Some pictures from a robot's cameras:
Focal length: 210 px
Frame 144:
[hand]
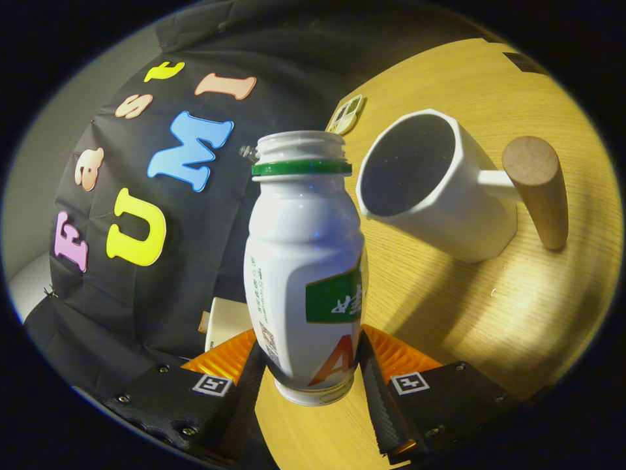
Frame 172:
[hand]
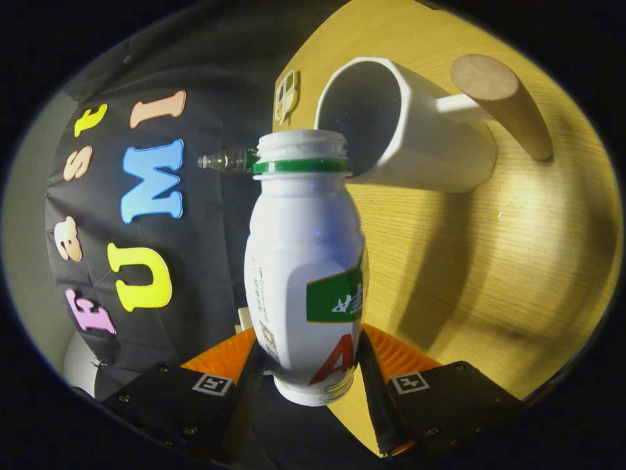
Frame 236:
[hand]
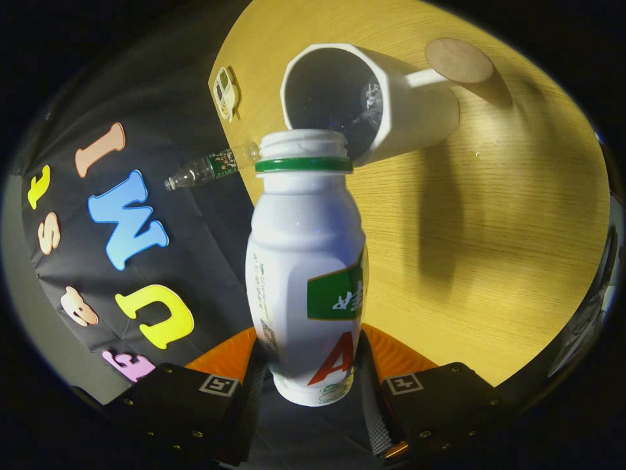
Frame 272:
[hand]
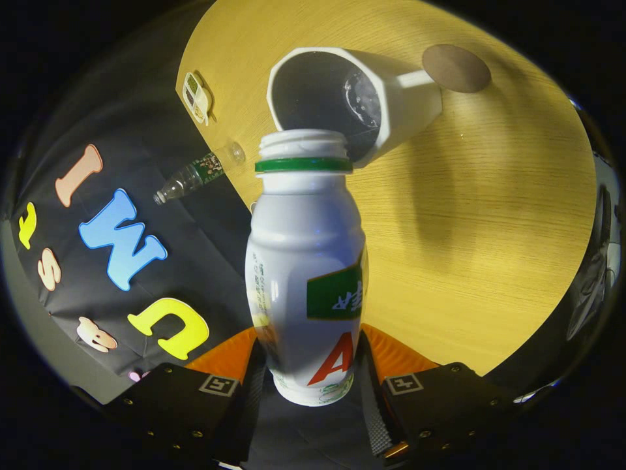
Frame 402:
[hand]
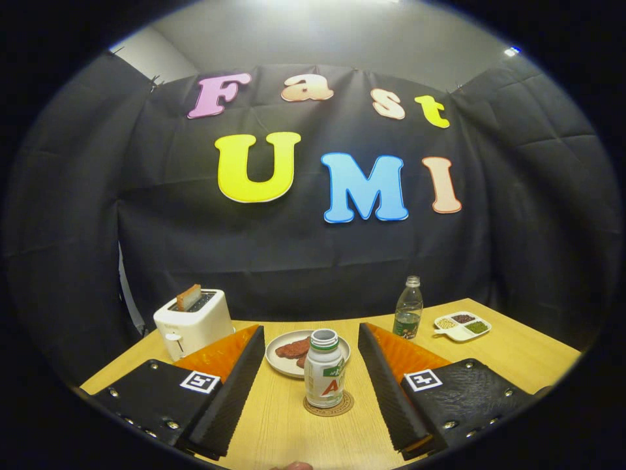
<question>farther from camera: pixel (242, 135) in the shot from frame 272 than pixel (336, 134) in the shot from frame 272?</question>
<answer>Yes.</answer>
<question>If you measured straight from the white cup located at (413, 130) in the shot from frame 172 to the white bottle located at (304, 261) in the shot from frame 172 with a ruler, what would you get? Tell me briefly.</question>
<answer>approx 8 cm</answer>
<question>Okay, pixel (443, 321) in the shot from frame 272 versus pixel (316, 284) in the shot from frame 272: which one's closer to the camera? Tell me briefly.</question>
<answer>Closer: pixel (316, 284) in the shot from frame 272</answer>
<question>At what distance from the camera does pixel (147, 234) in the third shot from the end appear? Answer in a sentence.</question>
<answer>The camera is 60 cm from pixel (147, 234) in the third shot from the end.</answer>
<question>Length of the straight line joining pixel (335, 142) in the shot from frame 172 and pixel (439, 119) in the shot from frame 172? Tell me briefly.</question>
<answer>Around 5 cm.</answer>
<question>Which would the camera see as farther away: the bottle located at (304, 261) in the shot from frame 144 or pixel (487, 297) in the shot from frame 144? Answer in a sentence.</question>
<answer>The more distant is pixel (487, 297) in the shot from frame 144.</answer>
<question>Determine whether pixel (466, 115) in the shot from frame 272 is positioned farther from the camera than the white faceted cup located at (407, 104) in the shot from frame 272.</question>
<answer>Yes.</answer>
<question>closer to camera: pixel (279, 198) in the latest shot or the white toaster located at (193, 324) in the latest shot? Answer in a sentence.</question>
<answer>That's the white toaster located at (193, 324) in the latest shot.</answer>
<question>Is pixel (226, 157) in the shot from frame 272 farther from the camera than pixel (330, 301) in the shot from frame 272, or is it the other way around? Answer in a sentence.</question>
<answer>My answer is pixel (226, 157) in the shot from frame 272.</answer>
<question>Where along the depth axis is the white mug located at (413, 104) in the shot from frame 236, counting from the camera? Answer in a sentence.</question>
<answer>I'd estimate 8 cm.</answer>
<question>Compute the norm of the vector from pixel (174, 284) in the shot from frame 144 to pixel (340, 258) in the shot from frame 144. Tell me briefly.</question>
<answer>Around 88 cm.</answer>
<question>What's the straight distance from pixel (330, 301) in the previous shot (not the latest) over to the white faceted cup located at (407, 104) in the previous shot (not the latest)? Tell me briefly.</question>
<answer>Somewhere around 12 cm.</answer>
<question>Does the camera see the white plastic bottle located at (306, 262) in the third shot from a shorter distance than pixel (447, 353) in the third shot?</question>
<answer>Yes.</answer>
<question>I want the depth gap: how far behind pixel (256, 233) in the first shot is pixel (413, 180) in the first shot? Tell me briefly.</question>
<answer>Roughly 6 cm farther from the camera.</answer>
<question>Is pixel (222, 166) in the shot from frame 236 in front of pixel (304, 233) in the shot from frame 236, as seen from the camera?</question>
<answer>No.</answer>
